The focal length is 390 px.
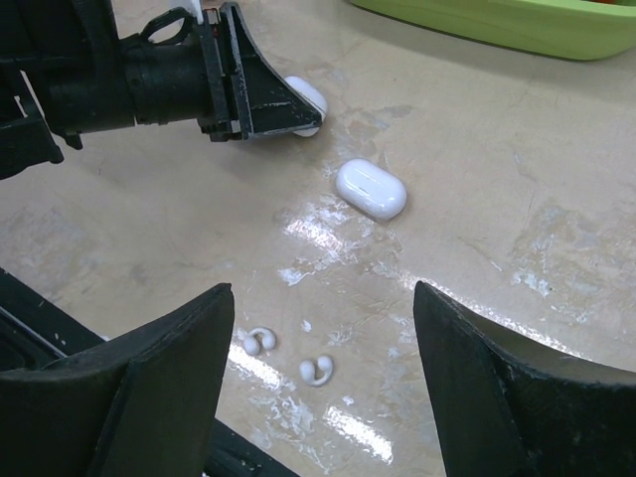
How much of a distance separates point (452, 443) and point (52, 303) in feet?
1.435

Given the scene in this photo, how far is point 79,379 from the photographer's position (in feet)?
0.188

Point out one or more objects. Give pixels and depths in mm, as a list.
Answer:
- wireless bluetooth earbuds (259, 341): 346 mm

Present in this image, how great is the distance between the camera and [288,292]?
354 millimetres

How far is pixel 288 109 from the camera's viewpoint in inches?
13.42

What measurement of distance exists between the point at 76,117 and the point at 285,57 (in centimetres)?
23.3

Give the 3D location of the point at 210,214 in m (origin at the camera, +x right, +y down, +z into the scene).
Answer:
(-0.115, -0.030, 0.390)

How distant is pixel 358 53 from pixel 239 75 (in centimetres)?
15.9

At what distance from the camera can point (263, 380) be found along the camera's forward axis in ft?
1.110

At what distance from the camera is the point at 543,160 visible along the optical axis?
1.106 feet

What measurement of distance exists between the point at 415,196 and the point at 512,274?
0.343 ft

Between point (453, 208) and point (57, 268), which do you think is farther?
point (57, 268)

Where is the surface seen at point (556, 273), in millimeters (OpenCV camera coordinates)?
(186, 24, 312)

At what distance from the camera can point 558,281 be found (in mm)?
311

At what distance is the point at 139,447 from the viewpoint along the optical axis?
0.075m

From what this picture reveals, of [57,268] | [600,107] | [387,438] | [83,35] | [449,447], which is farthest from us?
[57,268]

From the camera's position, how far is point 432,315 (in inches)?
4.82

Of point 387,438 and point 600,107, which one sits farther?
point 600,107
